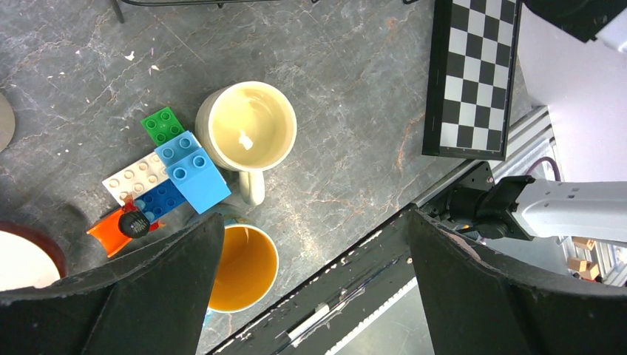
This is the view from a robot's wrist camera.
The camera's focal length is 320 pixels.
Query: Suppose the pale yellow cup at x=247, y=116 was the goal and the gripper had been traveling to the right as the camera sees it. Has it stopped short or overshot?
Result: overshot
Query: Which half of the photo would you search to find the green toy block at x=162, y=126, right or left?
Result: left
